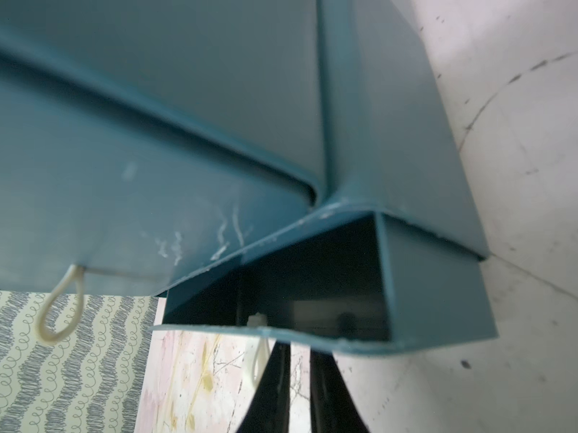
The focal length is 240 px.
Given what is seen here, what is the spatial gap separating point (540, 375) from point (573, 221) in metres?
0.042

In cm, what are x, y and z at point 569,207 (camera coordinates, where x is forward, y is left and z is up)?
(6.9, -8.3, 0.2)

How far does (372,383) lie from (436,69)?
0.454 ft

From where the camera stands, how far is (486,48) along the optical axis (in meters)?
0.096

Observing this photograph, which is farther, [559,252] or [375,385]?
[375,385]

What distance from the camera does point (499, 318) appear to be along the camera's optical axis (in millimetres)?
77

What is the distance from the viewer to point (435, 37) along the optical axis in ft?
0.378

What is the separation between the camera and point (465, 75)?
100mm

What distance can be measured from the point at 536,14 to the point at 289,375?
0.149m

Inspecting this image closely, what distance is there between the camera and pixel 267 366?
78mm

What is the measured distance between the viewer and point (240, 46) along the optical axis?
0.041 metres

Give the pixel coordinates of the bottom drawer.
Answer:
(437, 296)

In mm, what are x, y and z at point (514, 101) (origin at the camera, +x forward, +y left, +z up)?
(85, -82, 39)

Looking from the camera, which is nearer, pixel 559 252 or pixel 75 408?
pixel 559 252

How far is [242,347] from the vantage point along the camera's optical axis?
0.688 feet

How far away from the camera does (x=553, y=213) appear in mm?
71

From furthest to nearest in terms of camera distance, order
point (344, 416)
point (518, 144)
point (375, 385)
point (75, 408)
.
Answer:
point (75, 408)
point (375, 385)
point (518, 144)
point (344, 416)

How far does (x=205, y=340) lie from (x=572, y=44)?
331 mm
